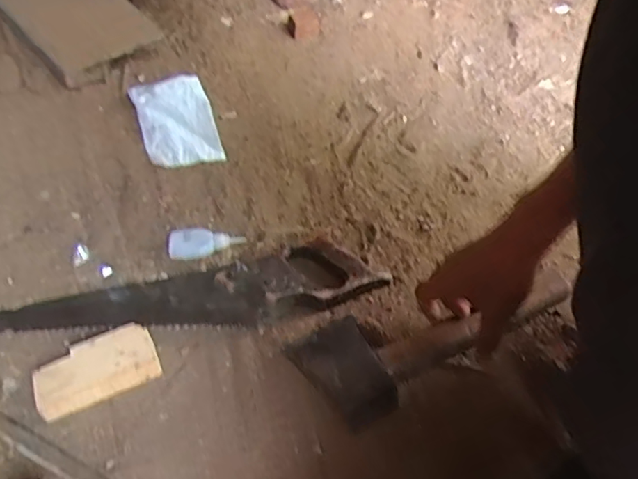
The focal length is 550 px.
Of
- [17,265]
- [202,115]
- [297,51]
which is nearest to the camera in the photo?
[17,265]

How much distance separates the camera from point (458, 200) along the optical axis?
0.693 metres

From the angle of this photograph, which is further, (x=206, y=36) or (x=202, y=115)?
(x=206, y=36)

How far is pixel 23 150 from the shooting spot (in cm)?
62.2

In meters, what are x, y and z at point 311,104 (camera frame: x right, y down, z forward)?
(-0.011, -0.192, 0.792)

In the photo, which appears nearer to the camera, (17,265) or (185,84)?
(17,265)

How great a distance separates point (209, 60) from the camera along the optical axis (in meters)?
0.797

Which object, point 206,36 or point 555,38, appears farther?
point 555,38

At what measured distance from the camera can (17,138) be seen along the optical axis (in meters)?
0.629

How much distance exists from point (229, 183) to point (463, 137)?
338 mm

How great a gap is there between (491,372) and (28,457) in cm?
40.2

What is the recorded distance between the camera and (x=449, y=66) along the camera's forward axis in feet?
2.969

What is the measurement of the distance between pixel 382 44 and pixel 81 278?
0.611 meters

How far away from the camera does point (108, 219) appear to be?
61.4 cm

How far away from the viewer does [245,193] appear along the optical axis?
66.4 centimetres

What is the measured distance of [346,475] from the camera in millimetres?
454

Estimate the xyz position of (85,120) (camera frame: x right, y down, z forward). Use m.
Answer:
(-0.283, -0.145, 0.672)

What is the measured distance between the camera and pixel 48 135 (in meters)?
0.643

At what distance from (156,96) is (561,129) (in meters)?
0.561

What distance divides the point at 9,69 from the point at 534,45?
807 mm

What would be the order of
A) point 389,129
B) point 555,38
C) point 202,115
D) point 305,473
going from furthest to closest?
point 555,38, point 389,129, point 202,115, point 305,473

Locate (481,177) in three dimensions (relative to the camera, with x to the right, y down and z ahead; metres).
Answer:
(0.211, -0.081, 0.720)

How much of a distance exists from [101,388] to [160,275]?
0.138 meters
